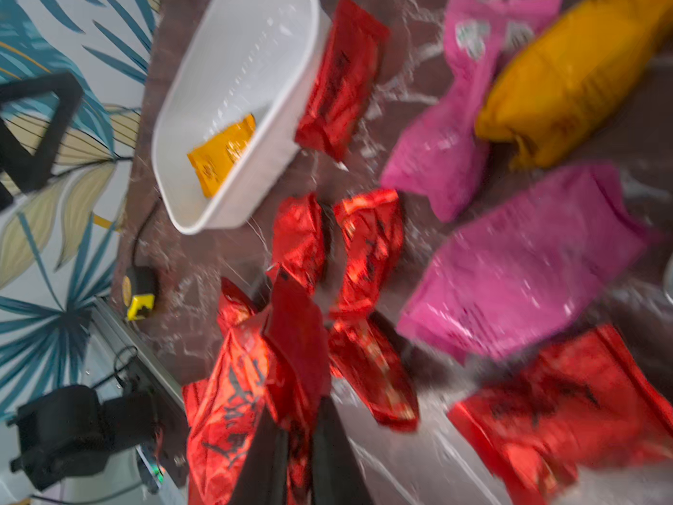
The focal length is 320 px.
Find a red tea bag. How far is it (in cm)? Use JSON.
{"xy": [357, 37], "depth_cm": 25.5}
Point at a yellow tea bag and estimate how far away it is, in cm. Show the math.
Location: (565, 83)
Opposite edges: (573, 7), (640, 76)
Apparent size = √((640 - 573)² + (76 - 7)²) = 96 px
True size ≈ 4.2 cm
Distance from the camera = focal length · true size / apparent size = 320 · 4.2 / 96 = 14.0 cm
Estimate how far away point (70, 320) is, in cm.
64.4
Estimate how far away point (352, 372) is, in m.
0.22
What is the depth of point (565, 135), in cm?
16.5
